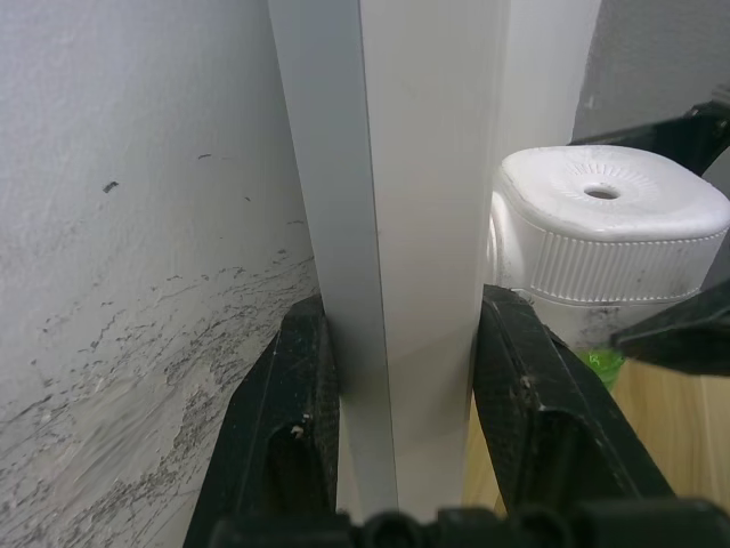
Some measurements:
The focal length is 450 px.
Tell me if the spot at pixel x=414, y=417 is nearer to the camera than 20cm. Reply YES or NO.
YES
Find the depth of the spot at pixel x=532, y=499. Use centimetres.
6.7
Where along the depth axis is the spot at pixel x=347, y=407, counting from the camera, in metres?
0.094
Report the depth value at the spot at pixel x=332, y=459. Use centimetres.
7.2
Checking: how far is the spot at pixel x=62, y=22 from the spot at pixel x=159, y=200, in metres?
0.036
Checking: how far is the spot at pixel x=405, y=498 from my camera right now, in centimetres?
10.7
